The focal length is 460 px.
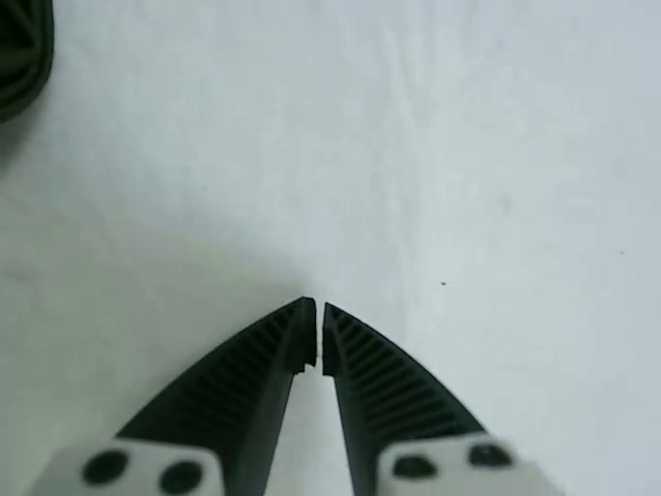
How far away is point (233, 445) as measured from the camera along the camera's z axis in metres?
0.08

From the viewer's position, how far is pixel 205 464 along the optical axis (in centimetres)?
7.3

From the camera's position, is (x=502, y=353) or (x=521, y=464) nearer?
(x=521, y=464)

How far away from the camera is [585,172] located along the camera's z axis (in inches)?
5.35

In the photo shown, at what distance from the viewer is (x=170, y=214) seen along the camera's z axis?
122 mm

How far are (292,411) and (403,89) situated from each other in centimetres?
9.4

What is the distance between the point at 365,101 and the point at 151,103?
0.06m

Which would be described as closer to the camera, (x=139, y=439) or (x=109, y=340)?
(x=139, y=439)

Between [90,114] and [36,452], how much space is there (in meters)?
0.09

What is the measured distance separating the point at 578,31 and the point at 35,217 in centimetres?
15.5

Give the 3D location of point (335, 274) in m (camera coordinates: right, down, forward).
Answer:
(-0.002, 0.007, 0.129)

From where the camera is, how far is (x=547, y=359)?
0.14 meters

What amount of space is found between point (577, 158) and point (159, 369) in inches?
5.16

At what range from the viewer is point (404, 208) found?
0.426ft

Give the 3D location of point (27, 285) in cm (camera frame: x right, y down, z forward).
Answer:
(-8.0, 0.9, 11.9)

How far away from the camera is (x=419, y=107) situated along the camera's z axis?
128 mm

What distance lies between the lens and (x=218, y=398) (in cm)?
9.1

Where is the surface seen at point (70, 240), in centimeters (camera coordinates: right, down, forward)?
(-6.9, -0.2, 11.9)

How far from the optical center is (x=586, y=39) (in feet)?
0.44

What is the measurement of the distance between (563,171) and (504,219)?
22 mm

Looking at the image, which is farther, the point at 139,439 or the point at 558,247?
the point at 558,247
